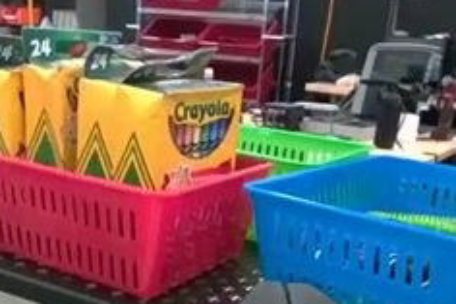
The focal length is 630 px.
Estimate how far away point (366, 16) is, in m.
4.592
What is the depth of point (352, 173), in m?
0.381
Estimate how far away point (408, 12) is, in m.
4.407
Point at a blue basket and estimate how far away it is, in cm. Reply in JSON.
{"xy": [422, 279], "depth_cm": 25.4}
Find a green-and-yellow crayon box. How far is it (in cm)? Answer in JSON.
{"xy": [155, 130], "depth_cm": 28.1}
